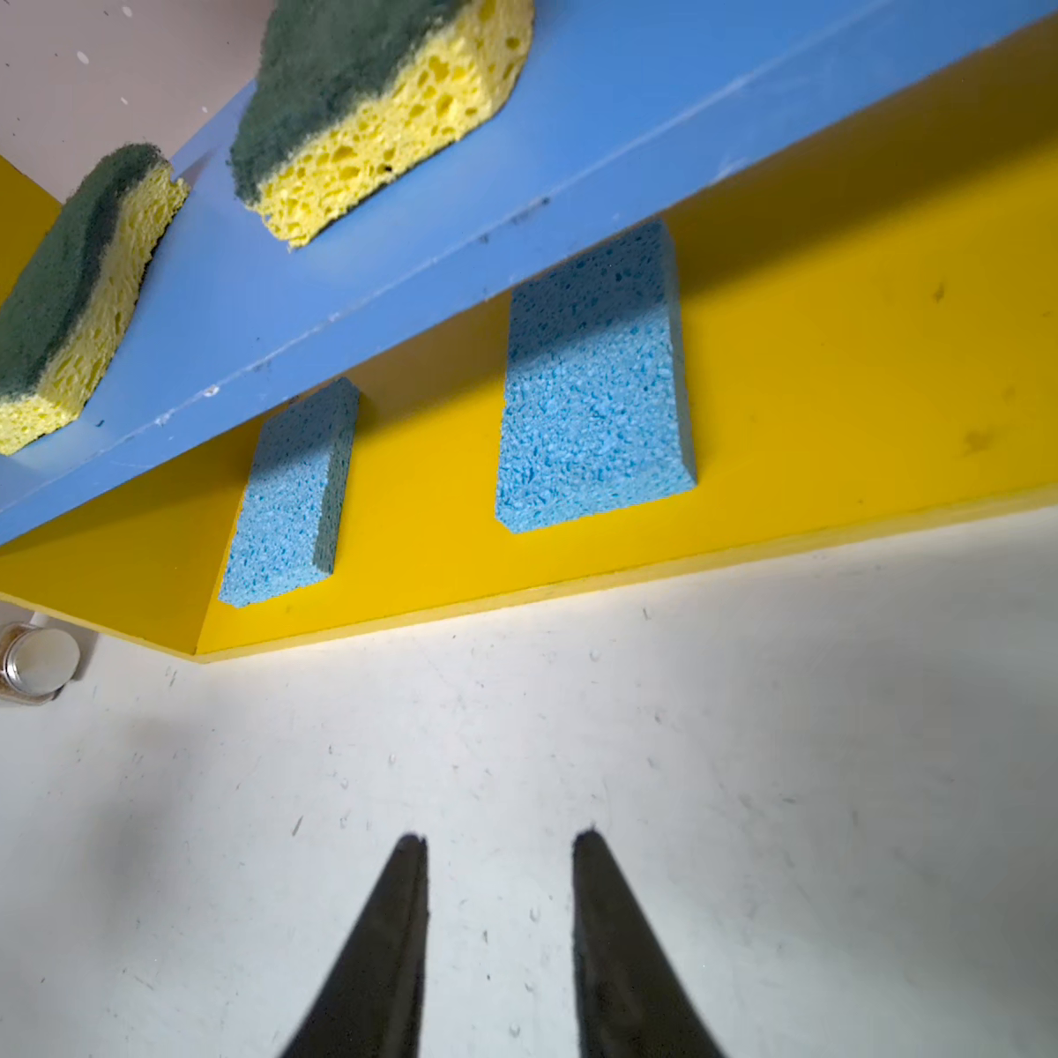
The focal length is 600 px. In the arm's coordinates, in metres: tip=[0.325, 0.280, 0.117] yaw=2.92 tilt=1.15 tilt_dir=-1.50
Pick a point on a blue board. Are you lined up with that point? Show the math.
Blue board: at (661, 93)
Going straight down, the gripper lands at: (693, 898)
Error right in the image ≈ 0.057 m (measured in the arm's xy plane; from this camera angle, the point appears left of the landing spot)
Error up in the image ≈ 0.090 m
Image right, in the arm's axes = (cos(yaw), sin(yaw)) = (cos(2.92), sin(2.92)) = (-0.976, 0.220)
Image up, in the arm's axes = (-sin(yaw), cos(yaw)) = (-0.220, -0.976)
Move = error right × image right + error up × image up = 0.057 × (-0.976, 0.220) + 0.090 × (-0.220, -0.976) = (-0.075, -0.075) m
Target = tip + move = (0.325, 0.280) + (-0.075, -0.075) = (0.250, 0.205) m
Length of the move = √((-0.075)² + (-0.075)²) = 0.106 m
Lined up (within 0.02 m)? 0.106 ≥ 0.02, so no
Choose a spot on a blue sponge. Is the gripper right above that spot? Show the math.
Blue sponge: at (597, 446)
Going straight down, the gripper lands at: (693, 898)
Error right in the image ≈ -0.001 m
Error up in the image ≈ 0.134 m
Image right, in the arm's axes = (cos(yaw), sin(yaw)) = (cos(2.92), sin(2.92)) = (-0.976, 0.220)
Image up, in the arm's axes = (-sin(yaw), cos(yaw)) = (-0.220, -0.976)
Move = error right × image right + error up × image up = -0.001 × (-0.976, 0.220) + 0.134 × (-0.220, -0.976) = (-0.029, -0.131) m
Target = tip + move = (0.325, 0.280) + (-0.029, -0.131) = (0.296, 0.149) m
Length of the move = √((-0.029)² + (-0.131)²) = 0.134 m
Lined up (within 0.02 m)? 0.134 ≥ 0.02, so no
